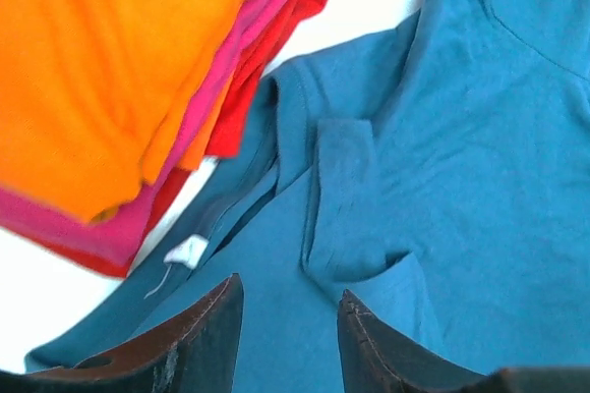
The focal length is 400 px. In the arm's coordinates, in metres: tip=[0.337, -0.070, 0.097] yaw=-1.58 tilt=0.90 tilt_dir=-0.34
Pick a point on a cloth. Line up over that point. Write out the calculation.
Cloth: pixel (78, 111)
Going straight down, the gripper lands at: (241, 280)
Offset right in the picture ~ -0.068 m
Offset up in the picture ~ 0.065 m
Picture right, in the arm's axes = (cos(yaw), sin(yaw)) = (cos(-1.58), sin(-1.58)) = (-0.009, -1.000)
Picture up, in the arm's axes = (-sin(yaw), cos(yaw)) = (1.000, -0.009)
Move = offset right * picture right + offset up * picture up = -0.068 * (-0.009, -1.000) + 0.065 * (1.000, -0.009) = (0.066, 0.067) m
Target = tip + move = (0.337, -0.070) + (0.066, 0.067) = (0.403, -0.003) m
Distance to move = sqrt(0.066**2 + 0.067**2) = 0.094 m
Lined up before the move (within 0.02 m)? 0.094 >= 0.02, so no
